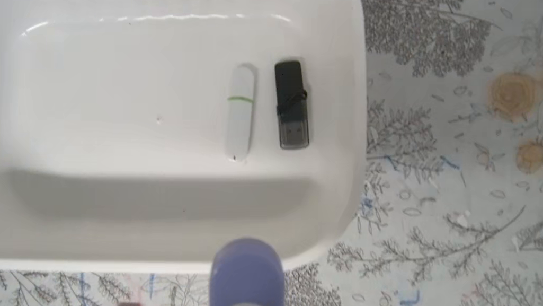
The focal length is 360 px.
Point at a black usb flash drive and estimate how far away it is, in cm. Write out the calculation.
Pixel: (294, 130)
Edge pixels: (289, 60), (294, 148)
Span in the image = sqrt((294 - 289)^2 + (148 - 60)^2) = 88 px
Actual span: about 5.5 cm
Depth = focal length * actual span / span in the image = 360 * 5.5 / 88 = 22.5 cm
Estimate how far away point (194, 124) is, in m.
0.24
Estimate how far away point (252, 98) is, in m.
0.24
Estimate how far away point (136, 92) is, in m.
0.25
